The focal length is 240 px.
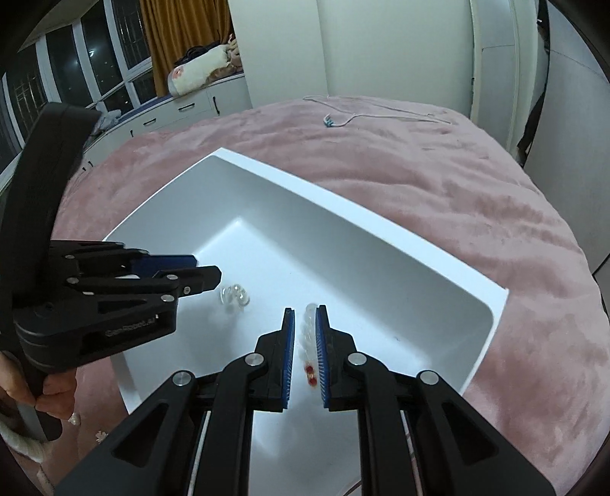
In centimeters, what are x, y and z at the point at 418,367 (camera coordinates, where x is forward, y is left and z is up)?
(15.5, -9.1, -9.1)

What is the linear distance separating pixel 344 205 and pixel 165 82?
7.613 ft

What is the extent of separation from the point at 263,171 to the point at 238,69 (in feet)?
4.755

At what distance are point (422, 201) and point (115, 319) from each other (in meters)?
0.303

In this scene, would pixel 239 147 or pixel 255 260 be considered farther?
pixel 239 147

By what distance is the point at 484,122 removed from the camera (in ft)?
2.966

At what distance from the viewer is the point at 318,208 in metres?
0.146

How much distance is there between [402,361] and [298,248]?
0.441 ft

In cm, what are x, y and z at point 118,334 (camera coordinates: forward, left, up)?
(6.7, 7.4, -3.2)

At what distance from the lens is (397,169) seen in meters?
0.297

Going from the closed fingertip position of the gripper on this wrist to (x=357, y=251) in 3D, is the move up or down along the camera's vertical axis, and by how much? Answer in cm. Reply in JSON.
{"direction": "up", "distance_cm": 3.8}

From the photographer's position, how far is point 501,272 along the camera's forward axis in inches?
6.77

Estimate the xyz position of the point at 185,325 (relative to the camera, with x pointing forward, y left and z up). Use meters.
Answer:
(0.214, 0.125, -0.076)

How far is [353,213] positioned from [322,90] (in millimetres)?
1093

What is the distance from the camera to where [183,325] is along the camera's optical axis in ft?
0.705

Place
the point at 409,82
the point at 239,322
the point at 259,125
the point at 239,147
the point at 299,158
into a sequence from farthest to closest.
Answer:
the point at 409,82, the point at 259,125, the point at 239,147, the point at 299,158, the point at 239,322

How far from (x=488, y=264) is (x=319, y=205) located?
18.5 centimetres

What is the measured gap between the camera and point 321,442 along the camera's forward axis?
0.134 m

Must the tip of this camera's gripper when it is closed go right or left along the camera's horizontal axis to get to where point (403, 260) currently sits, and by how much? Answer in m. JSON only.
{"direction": "right", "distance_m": 0.051}

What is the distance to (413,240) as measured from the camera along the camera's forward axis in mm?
113

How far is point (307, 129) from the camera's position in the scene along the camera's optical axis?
1.292 feet

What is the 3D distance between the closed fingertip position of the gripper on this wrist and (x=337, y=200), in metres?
0.073

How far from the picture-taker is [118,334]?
2.63 inches

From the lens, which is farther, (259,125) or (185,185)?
(259,125)

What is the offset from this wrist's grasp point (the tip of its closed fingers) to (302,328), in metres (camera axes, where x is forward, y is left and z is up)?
(0.066, 0.003, -0.028)

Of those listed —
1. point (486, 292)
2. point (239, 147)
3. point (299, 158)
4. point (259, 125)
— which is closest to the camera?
point (486, 292)

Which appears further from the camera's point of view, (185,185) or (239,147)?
(239,147)
